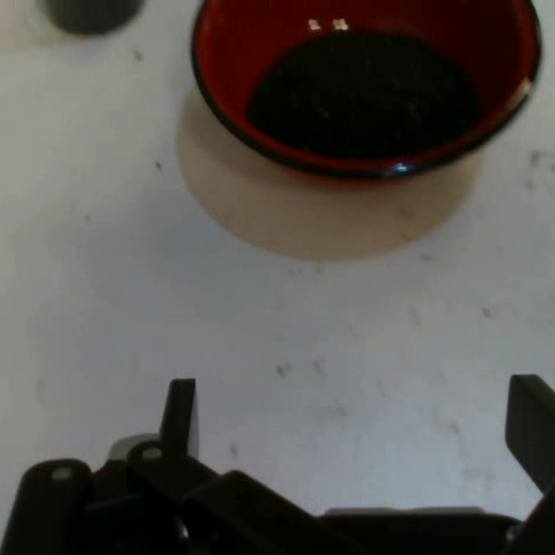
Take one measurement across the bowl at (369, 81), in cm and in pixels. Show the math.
Real size ~ 14.3 cm
Opposite edges: (199, 89), (532, 89)
Apparent size = 532 - 199 = 333 px
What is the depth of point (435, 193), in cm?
34.4
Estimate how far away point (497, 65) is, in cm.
32.8
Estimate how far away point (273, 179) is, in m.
0.359
